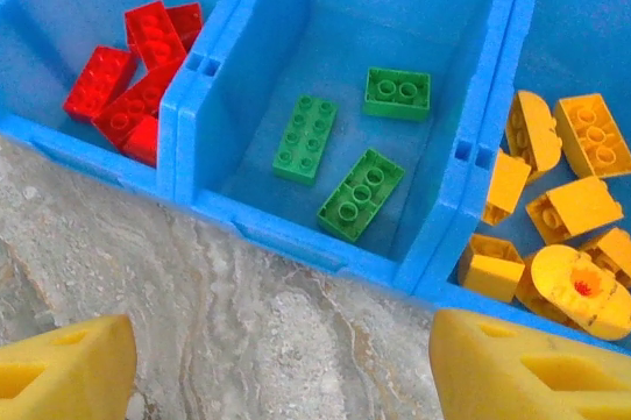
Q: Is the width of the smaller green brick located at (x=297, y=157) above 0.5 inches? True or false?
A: true
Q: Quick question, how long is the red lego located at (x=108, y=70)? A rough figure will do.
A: 3 inches
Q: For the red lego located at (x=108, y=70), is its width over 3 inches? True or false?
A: false
